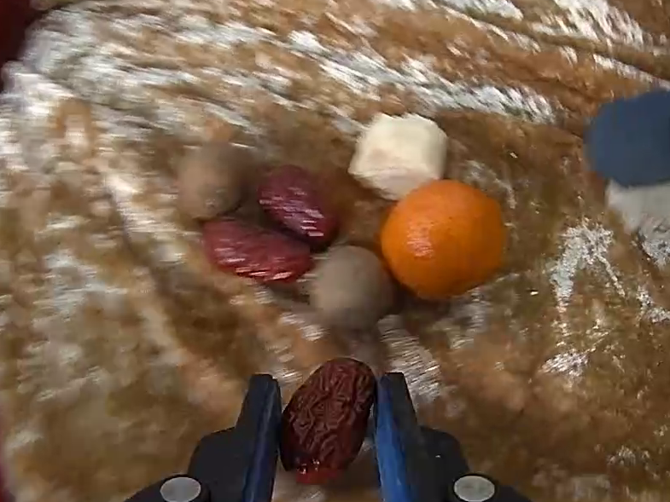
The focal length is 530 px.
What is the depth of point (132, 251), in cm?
14.8
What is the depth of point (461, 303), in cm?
15.0
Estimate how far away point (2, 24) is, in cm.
16.8
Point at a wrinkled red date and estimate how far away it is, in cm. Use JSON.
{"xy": [327, 419], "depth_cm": 10.9}
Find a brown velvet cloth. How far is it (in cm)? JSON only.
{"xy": [649, 419], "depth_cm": 13.2}
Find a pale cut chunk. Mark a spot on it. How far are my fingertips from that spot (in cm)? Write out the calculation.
Where the fingertips would meet: pixel (323, 389), depth: about 13.1 cm
Pale cut chunk: pixel (401, 154), depth: about 14.5 cm
Ahead = object depth - fingertip depth = 14.5 - 13.1 = 1.4 cm
Right of the fingertips: about 2.2 cm
Down from the fingertips: about -6.2 cm
Total distance = sqrt(ahead^2 + right^2 + down^2) = sqrt(1.4^2 + 2.2^2 + (-6.2)^2) = 6.7 cm
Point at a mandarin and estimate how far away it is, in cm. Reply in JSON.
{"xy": [443, 237], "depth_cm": 13.1}
